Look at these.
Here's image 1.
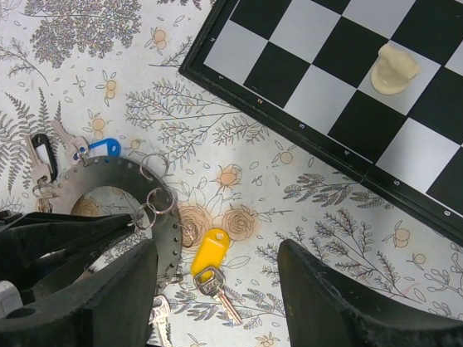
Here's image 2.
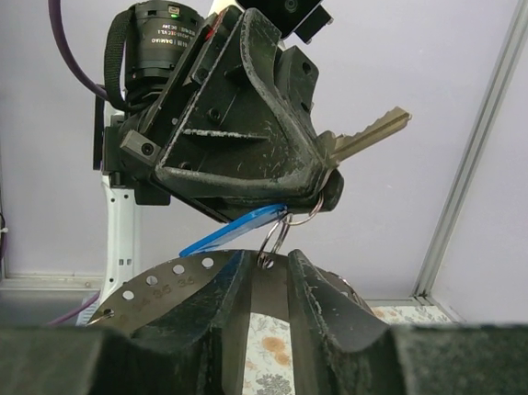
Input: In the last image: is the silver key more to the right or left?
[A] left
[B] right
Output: B
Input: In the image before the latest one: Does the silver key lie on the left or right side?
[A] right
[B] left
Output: B
